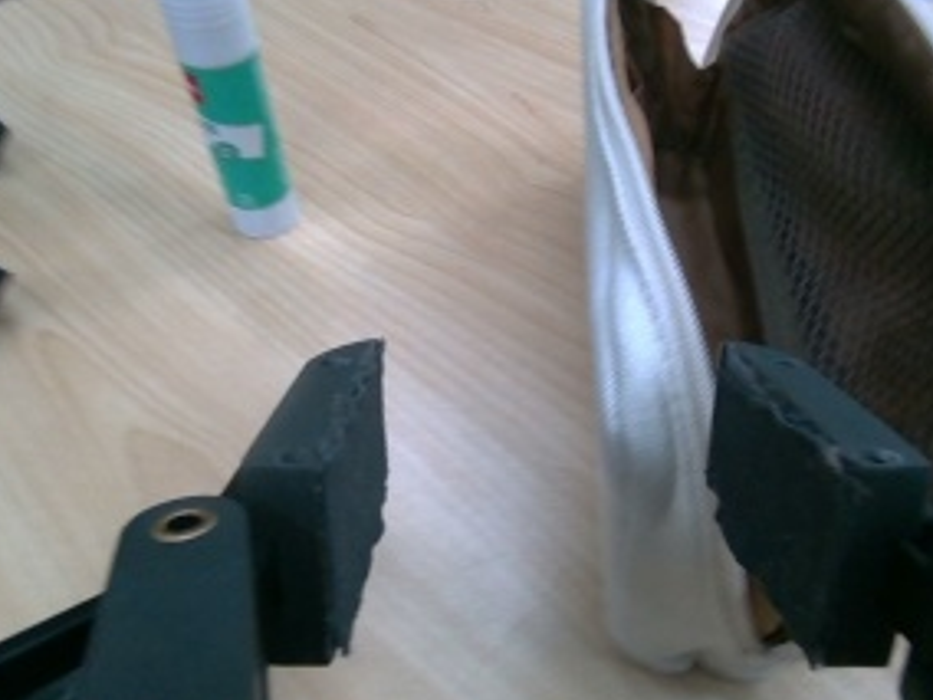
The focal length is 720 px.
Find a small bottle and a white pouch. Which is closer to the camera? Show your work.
Small bottle: pixel (264, 195), depth ≈ 26.2 cm
White pouch: pixel (822, 221), depth ≈ 18.1 cm
Comparison: 18.1 < 26.2
Closer to the camera: white pouch
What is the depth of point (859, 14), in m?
0.17
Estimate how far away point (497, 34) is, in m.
0.38
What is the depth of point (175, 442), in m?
0.22
